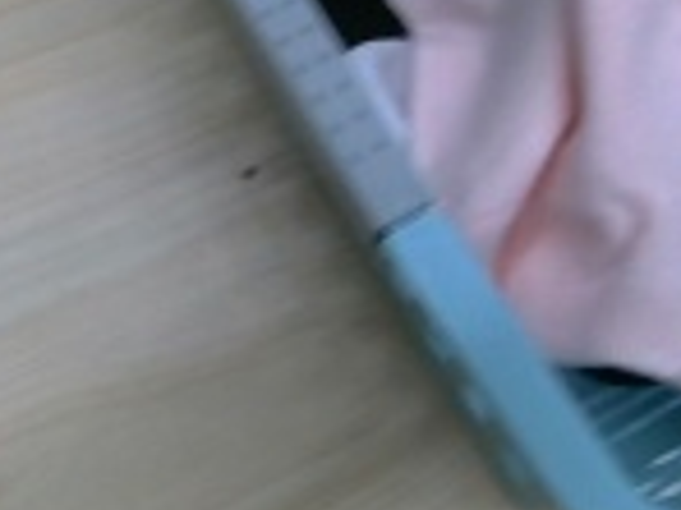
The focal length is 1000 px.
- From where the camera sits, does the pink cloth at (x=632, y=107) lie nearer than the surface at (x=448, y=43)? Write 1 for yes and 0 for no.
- 1
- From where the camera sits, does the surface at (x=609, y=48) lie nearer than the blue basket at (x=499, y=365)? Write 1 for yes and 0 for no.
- 0
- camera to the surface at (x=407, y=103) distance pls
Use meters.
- Maybe 0.232 meters.
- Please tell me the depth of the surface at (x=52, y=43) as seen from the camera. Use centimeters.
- I'd estimate 25.4 centimeters.
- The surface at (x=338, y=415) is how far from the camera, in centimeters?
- It's about 23.2 centimeters away.
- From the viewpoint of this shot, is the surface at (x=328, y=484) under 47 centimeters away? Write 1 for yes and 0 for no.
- 1
